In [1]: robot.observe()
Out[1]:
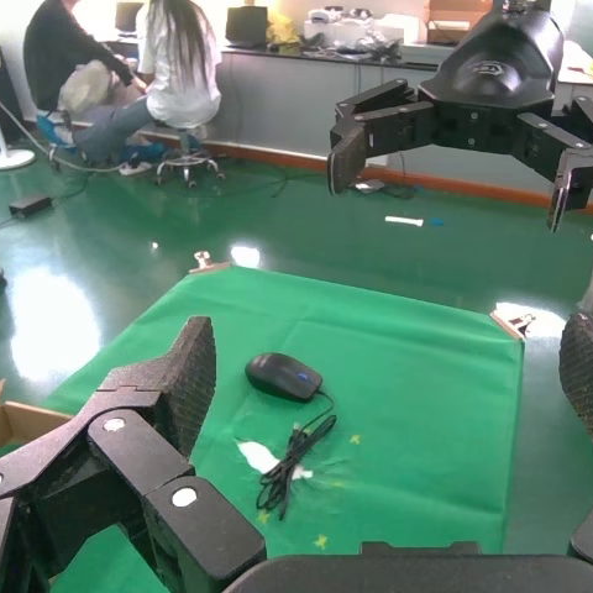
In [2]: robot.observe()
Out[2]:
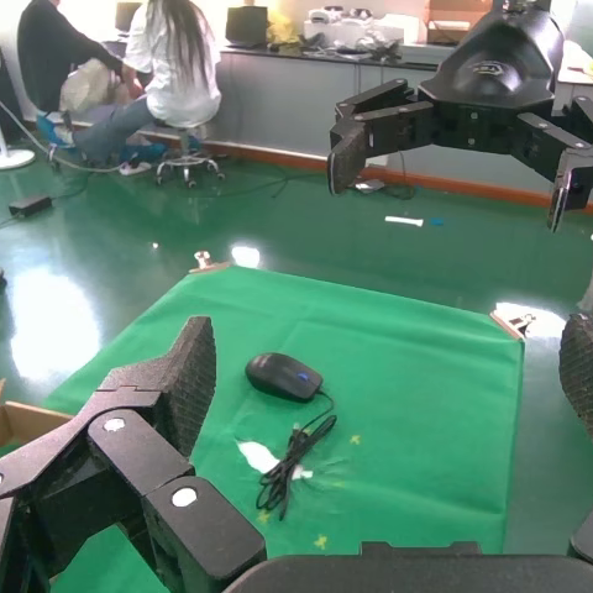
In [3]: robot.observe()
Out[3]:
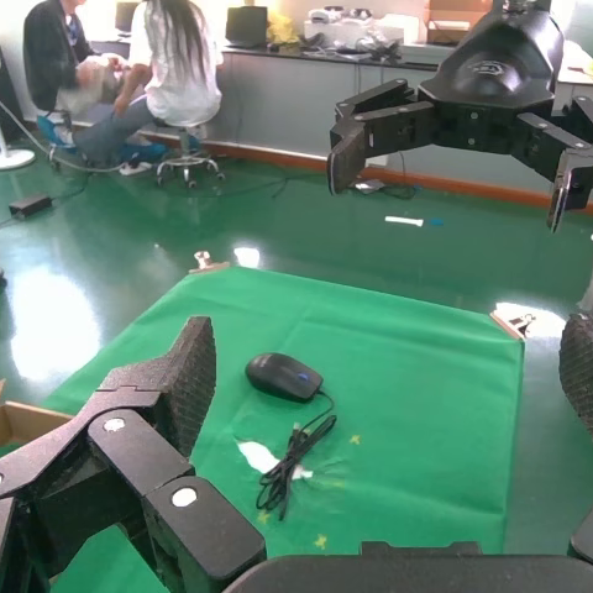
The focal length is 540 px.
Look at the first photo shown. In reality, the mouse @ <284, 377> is 5.3 centimeters wide.
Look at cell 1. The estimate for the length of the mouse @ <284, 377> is 9.9 centimeters.
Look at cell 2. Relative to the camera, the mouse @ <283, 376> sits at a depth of 68.4 centimeters.
